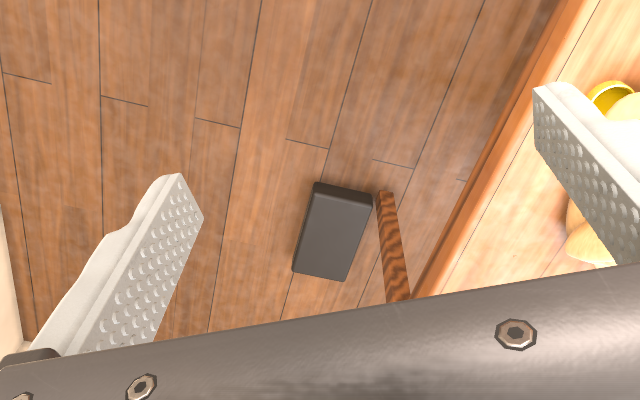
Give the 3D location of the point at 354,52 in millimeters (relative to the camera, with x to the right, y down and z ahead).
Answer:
(95, -407, 1305)

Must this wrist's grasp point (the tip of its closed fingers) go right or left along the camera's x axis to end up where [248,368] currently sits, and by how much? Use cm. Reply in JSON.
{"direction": "left", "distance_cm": 2.0}

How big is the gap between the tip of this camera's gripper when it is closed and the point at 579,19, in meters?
0.524

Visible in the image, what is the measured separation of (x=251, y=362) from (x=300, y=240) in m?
1.528

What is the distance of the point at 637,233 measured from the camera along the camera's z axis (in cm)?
8.9

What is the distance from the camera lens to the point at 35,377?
0.244 ft

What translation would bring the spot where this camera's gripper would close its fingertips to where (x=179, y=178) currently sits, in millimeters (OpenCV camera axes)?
(-56, 6, 3)

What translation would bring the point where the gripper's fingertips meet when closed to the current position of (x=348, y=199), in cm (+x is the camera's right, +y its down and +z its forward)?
(8.0, 1.1, 134.1)

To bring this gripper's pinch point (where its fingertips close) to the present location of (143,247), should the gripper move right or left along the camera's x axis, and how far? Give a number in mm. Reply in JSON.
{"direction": "left", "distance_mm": 57}

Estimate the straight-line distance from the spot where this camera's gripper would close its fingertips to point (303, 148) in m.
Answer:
1.336

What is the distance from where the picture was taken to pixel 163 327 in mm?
1973

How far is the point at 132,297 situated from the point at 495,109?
141.3 cm

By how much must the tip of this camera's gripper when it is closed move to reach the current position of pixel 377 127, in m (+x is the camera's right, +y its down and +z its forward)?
(0.164, -0.206, 1.277)

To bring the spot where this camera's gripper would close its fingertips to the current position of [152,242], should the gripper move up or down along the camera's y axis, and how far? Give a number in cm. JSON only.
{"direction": "down", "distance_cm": 2.5}

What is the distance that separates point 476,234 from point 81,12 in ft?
3.862

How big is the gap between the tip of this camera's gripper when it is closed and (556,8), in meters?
0.619

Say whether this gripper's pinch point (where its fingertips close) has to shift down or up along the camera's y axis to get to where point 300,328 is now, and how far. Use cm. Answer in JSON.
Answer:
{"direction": "down", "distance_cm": 3.1}

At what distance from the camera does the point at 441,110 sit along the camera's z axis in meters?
1.391

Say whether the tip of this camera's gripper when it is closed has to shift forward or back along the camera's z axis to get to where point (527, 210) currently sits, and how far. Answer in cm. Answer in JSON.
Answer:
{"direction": "forward", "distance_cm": 54.2}

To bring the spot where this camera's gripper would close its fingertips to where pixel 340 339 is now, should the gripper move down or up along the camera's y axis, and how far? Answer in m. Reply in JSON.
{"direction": "down", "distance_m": 0.032}
